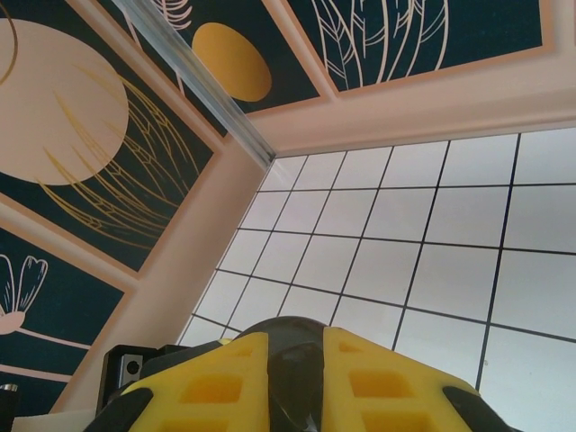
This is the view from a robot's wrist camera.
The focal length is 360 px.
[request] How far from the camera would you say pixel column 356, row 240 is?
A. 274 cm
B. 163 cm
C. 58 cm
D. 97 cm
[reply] C
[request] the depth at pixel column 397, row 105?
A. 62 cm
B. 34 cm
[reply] A
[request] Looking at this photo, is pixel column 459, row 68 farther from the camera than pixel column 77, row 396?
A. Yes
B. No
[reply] B
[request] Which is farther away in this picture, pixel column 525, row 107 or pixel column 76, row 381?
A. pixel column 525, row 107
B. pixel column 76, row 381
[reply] B
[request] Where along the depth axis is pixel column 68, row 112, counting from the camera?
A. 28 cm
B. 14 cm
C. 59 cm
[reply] C
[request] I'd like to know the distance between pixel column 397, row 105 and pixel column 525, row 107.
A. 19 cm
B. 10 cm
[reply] A
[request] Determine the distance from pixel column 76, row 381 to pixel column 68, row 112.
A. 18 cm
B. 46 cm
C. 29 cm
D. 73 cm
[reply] B
